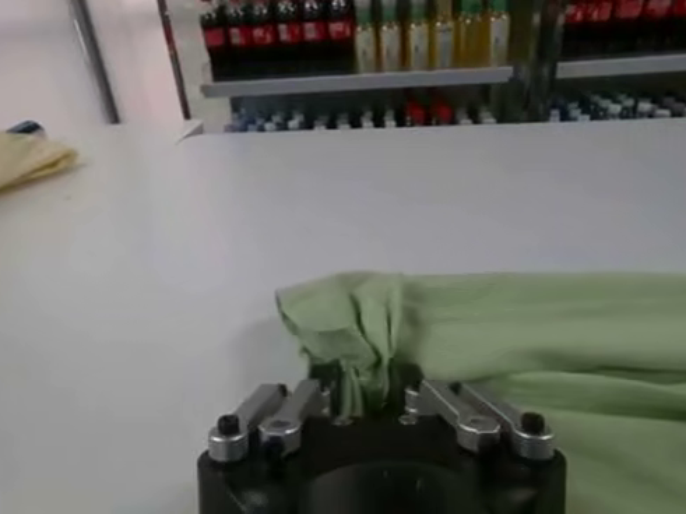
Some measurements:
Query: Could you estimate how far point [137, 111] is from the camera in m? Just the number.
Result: 2.14
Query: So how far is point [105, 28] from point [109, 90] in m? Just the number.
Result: 0.25
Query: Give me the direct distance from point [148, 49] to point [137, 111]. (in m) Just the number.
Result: 0.29
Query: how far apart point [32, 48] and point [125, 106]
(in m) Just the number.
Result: 0.40
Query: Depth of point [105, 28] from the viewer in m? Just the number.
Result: 1.94
